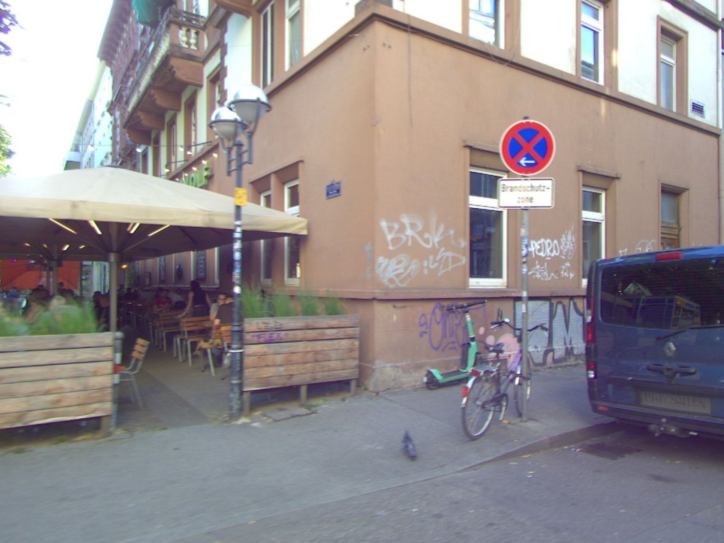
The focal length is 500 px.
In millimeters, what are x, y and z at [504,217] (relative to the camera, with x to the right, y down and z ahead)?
(2410, -883, 8646)

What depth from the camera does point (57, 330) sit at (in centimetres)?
497

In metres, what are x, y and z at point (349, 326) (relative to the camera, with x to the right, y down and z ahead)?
(-0.17, 0.71, 6.68)

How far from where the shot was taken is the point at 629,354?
513cm

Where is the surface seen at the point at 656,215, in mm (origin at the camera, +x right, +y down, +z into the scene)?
(6435, -1182, 11202)

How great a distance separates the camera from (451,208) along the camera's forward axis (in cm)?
773

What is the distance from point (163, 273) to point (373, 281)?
44.2ft

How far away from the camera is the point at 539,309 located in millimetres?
9007

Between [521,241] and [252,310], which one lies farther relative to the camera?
[521,241]

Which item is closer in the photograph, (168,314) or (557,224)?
(557,224)

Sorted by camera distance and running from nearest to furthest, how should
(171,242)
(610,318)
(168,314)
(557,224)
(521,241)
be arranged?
(610,318) → (521,241) → (557,224) → (168,314) → (171,242)

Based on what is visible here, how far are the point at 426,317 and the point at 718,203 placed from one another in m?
9.92

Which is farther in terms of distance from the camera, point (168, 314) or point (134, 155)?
point (134, 155)

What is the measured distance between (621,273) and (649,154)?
651 centimetres

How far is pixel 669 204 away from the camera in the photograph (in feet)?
39.6

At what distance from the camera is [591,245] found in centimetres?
1055

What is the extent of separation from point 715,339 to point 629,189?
693cm

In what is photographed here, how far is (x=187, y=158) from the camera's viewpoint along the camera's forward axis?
50.6 ft

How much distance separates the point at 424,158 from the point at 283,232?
9.73 feet

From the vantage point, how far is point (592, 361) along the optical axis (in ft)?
17.9

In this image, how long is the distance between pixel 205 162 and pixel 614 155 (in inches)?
389

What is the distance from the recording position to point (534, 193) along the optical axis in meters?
5.66

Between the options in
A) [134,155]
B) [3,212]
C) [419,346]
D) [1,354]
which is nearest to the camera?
[1,354]
